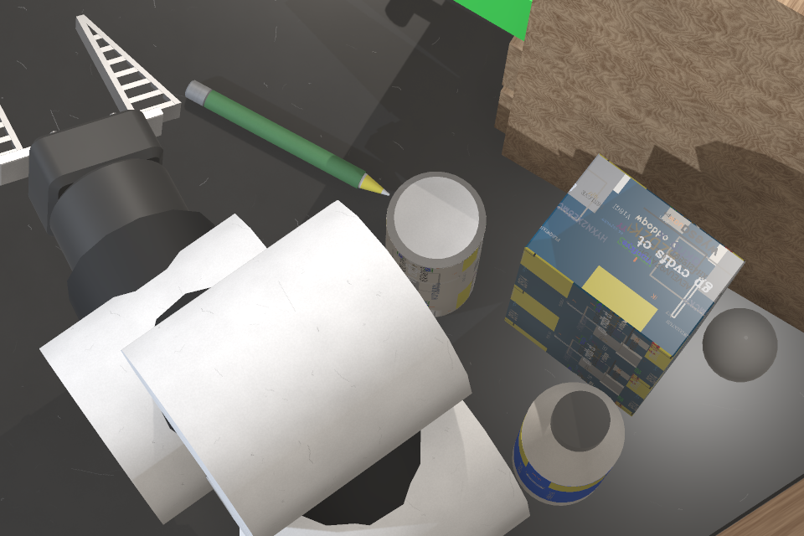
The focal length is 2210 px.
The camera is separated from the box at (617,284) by 111.3 cm.
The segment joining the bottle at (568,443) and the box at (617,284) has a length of 8.8 cm.
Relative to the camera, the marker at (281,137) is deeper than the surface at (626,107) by 18.6 cm.
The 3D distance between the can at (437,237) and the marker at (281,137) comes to 17.6 cm.
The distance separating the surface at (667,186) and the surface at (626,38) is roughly 17.6 cm.
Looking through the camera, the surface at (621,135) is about 116.1 cm away.
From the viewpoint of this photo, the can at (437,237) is 116.6 cm away.
